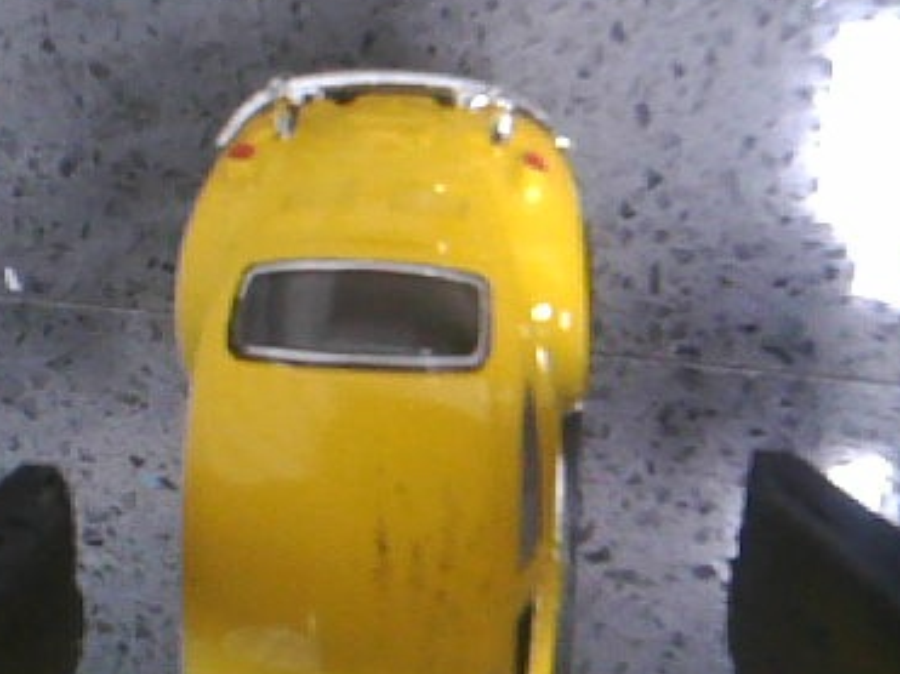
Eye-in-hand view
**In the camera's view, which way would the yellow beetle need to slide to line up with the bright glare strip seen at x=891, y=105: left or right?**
Right

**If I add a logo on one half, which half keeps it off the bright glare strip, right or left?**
Left

